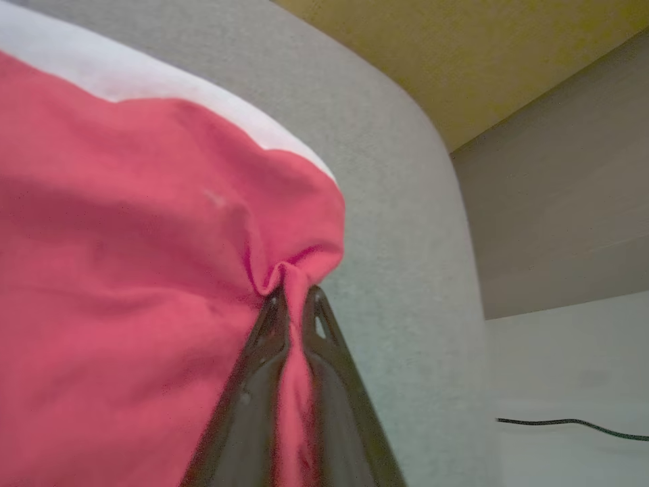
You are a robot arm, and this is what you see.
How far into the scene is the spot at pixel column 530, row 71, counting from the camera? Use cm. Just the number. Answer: 37.8
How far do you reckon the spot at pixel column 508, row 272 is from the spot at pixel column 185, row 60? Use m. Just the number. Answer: 0.423
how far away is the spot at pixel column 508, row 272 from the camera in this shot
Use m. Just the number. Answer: 0.436
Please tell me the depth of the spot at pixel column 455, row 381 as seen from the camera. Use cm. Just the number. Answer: 18.8
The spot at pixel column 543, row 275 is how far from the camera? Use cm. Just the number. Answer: 43.2
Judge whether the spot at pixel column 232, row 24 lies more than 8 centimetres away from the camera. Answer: yes
